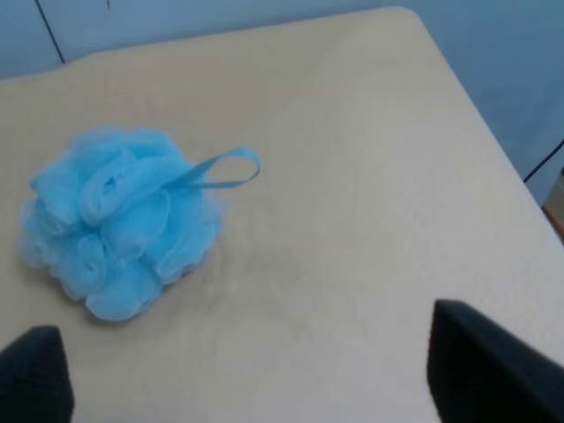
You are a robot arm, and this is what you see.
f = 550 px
Question: How far off is pixel (181,361) from whoever took this picture, in cm?
Answer: 40.0 cm

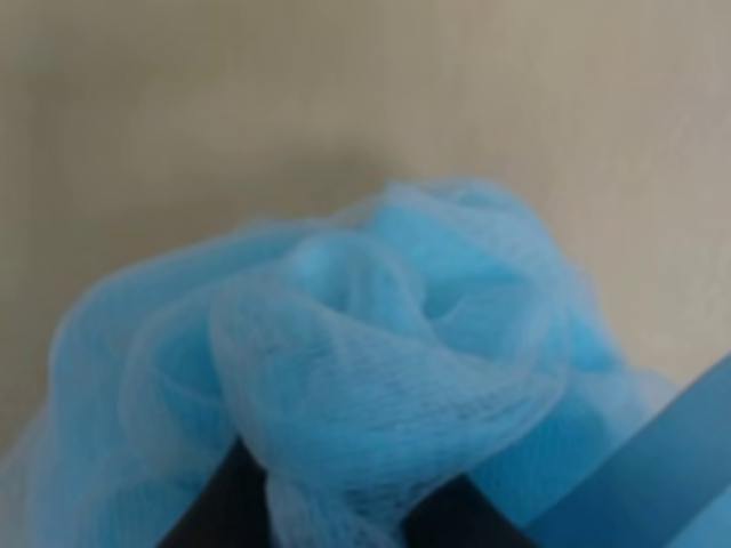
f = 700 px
Question: How far off is pixel (54,323) from whoever took this picture, in cm?
Answer: 19.2 cm

